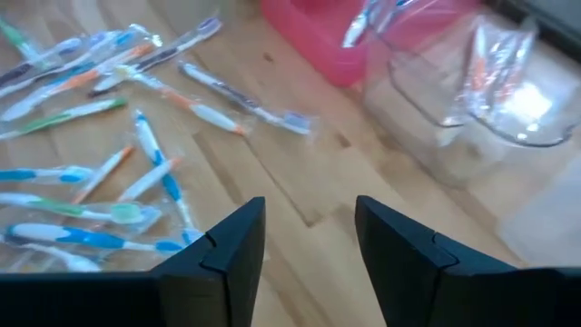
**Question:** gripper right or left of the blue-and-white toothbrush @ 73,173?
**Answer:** Right.

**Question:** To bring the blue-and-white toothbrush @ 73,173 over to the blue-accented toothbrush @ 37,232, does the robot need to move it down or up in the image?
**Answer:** Down.

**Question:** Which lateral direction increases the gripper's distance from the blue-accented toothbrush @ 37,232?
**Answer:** Right.

